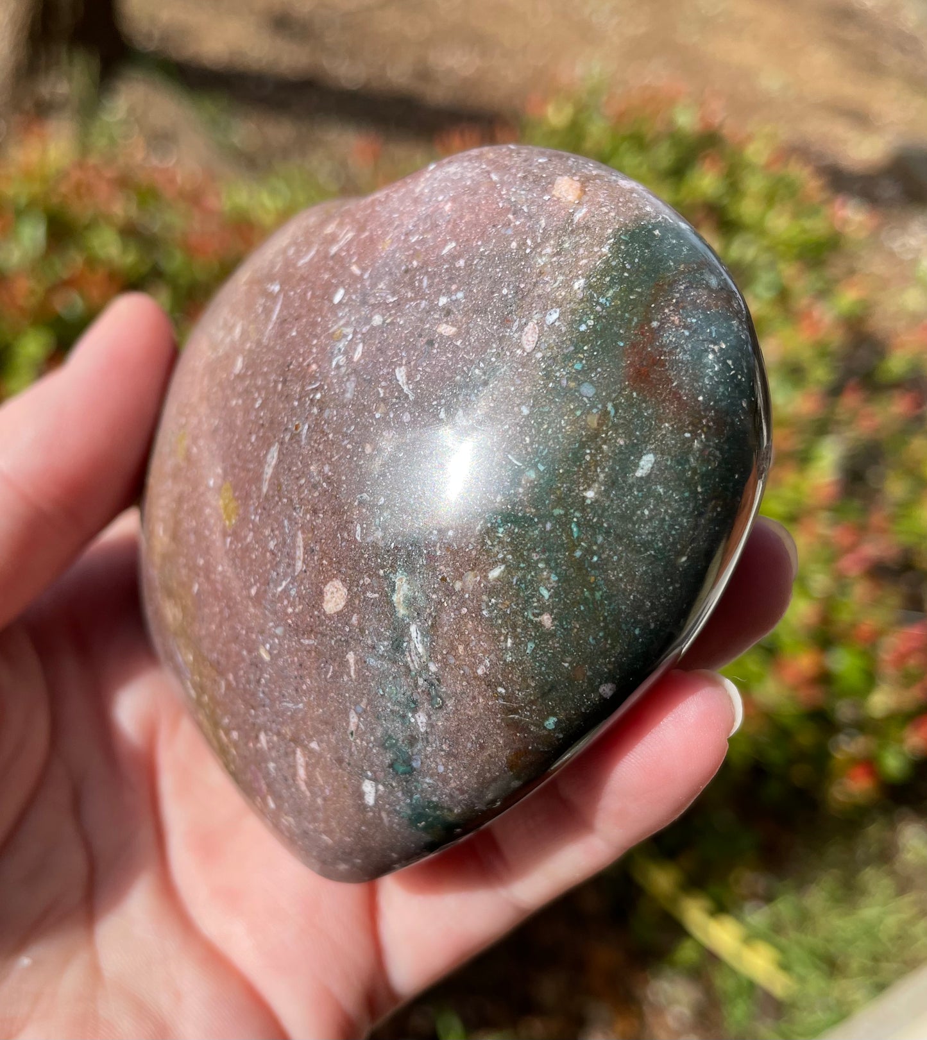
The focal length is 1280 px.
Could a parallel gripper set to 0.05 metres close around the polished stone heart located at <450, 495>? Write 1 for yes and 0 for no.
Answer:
0
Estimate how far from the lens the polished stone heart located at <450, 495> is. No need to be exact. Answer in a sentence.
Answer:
From the viewpoint of this photo, the polished stone heart located at <450, 495> is 0.16 metres away.
